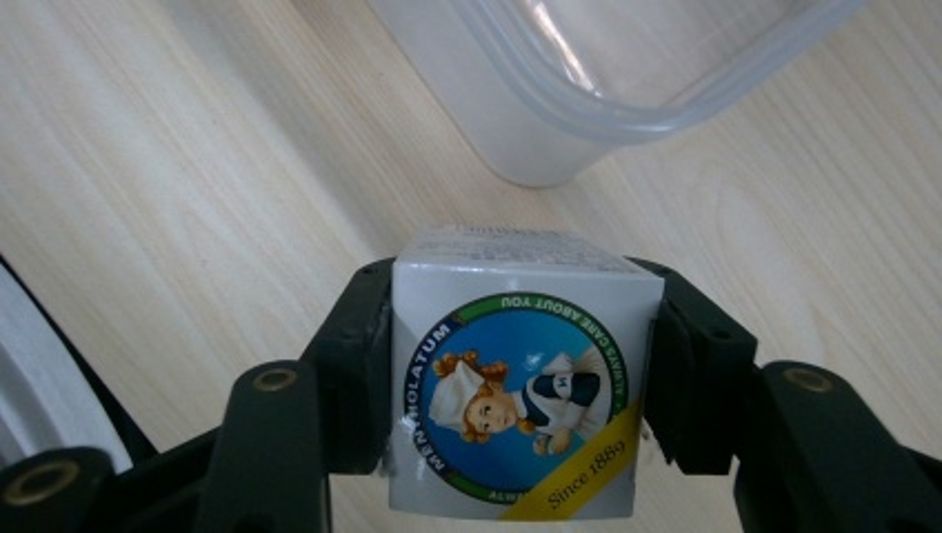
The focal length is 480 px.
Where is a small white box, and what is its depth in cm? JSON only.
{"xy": [525, 307], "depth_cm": 7.9}
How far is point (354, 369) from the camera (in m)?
0.071
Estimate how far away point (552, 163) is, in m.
0.209
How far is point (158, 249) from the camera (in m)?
0.193
